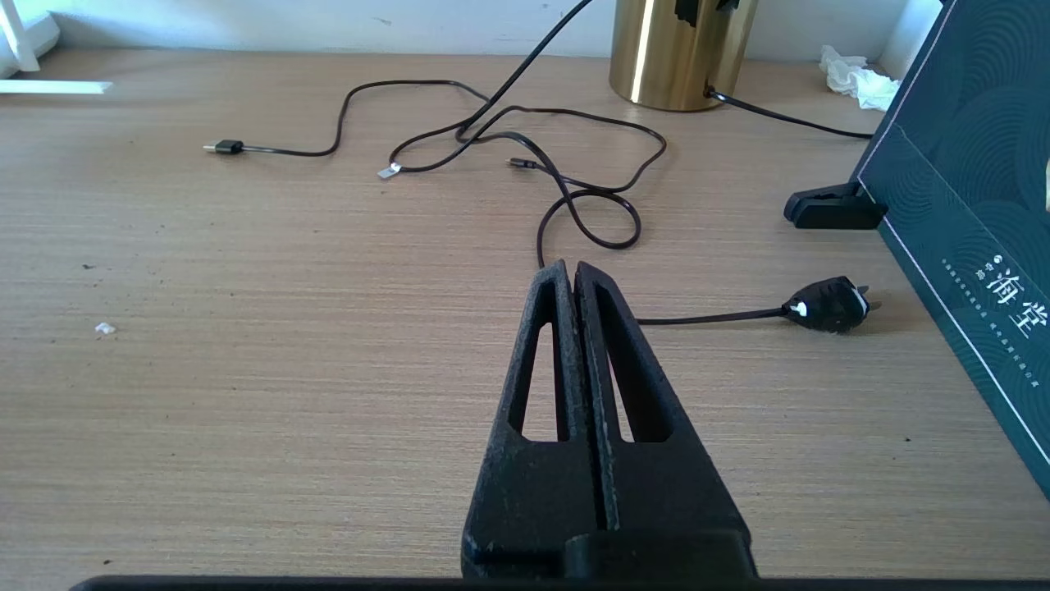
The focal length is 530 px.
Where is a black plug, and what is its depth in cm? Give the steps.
Location: (829, 309)
Edges: (802, 325), (861, 286)
Size in pixels = √((861 − 802)² + (325 − 286)²) = 71 px
Real size ≈ 4.4 cm
Depth = focal length × real size ÷ size in pixels = 530 × 4.4 ÷ 71 = 32.8 cm
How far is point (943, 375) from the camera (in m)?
0.299
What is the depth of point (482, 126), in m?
0.466
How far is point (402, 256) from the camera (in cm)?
35.7
